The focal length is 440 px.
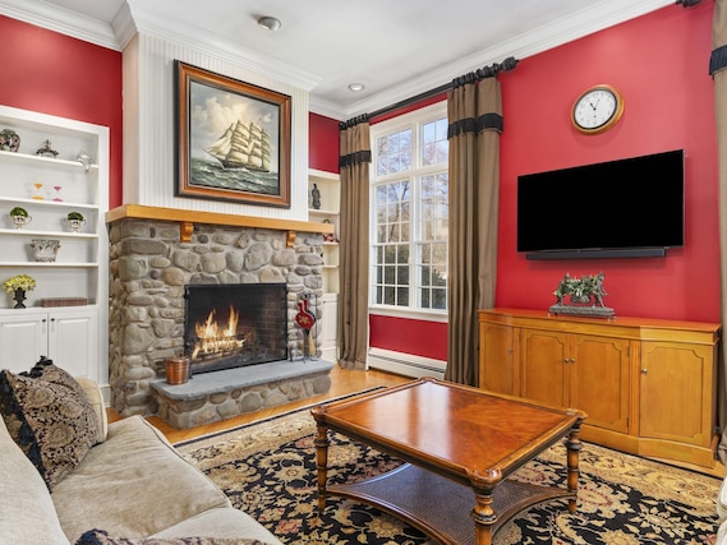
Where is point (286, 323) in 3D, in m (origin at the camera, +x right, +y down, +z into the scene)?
(-0.75, 0.50, 4.27)

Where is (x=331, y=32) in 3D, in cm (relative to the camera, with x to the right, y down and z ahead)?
(-27, -205, 372)

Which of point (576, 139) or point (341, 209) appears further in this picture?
point (341, 209)

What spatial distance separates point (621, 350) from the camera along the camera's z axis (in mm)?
2845

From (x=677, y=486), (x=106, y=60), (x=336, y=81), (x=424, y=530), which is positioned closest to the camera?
(x=424, y=530)

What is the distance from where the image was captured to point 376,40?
12.6 feet

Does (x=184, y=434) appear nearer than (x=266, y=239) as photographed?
Yes

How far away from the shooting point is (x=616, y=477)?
96.4 inches

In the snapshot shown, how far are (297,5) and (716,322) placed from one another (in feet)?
12.2

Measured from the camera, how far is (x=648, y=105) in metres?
3.18

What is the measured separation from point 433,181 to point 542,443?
3.36 m

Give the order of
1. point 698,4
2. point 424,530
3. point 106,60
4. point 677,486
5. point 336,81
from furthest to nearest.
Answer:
point 336,81
point 106,60
point 698,4
point 677,486
point 424,530

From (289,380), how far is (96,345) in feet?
5.36

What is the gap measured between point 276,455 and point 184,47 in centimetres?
331

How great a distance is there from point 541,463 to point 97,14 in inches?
180

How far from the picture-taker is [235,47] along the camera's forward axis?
389cm

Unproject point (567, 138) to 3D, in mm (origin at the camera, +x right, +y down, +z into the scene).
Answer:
(1696, -1112, 3611)

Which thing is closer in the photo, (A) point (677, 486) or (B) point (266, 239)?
(A) point (677, 486)

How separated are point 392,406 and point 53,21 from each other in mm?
3868

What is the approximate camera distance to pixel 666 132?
310 centimetres

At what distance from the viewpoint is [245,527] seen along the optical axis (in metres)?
1.22

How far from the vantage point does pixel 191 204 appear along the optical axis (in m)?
3.74

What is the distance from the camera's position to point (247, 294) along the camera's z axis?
13.5 ft
